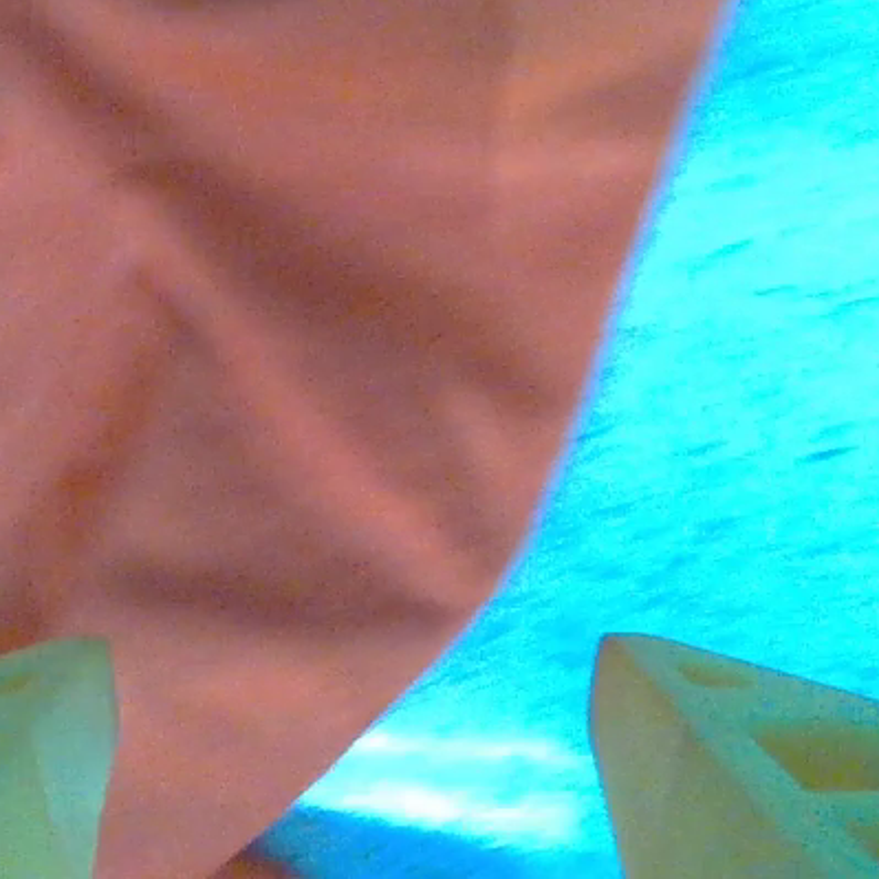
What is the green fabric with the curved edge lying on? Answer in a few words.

The fabric is reddish-brown, not green; it's on a bright blue surface.

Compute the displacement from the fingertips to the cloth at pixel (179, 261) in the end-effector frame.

3.7 cm to the left, 0.8 cm up and 11.1 cm forward

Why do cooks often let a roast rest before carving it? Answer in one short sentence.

Resting helps the meat keep more of its juices when it is cut.

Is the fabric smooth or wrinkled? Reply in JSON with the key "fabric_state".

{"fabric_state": "wrinkled"}

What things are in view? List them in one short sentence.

There is a piece of cloth, a bright blue textured surface under it, and two gripper fingers at the bottom.

